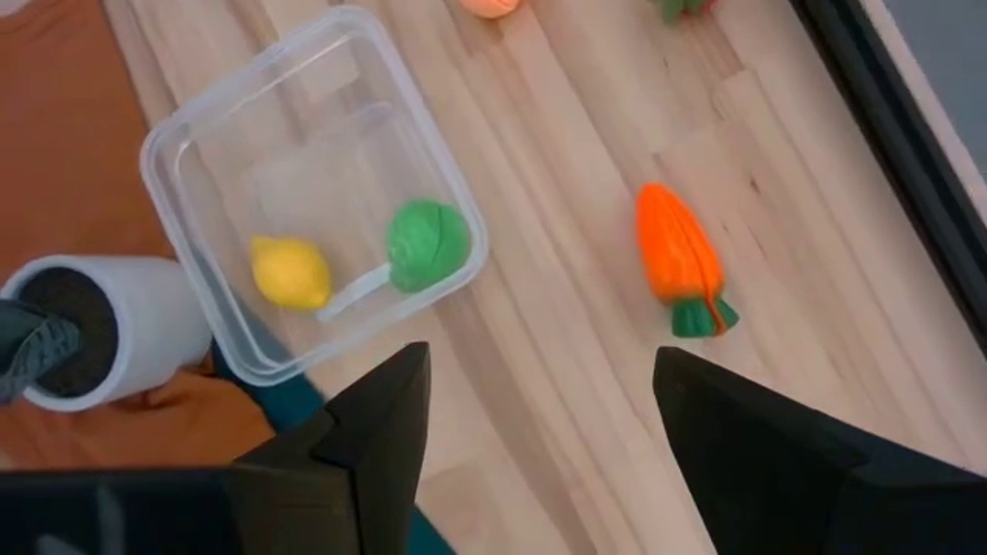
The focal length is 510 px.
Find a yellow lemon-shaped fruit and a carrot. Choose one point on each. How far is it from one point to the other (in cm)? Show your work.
Yellow lemon-shaped fruit: pixel (293, 278), depth ~ 30.9 cm
Carrot: pixel (683, 269), depth ~ 27.5 cm
Difference across the image ~ 22.6 cm
Depth difference = 30.9 - 27.5 = 3.4 cm
Straight-line distance = sqrt(difference across the image**2 + depth difference**2) = sqrt(22.6**2 + 3.4**2) = 22.9 cm
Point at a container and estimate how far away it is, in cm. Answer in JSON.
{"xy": [303, 148], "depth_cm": 35.2}
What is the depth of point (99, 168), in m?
0.38
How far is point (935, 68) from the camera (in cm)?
27.9
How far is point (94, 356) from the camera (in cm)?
30.0
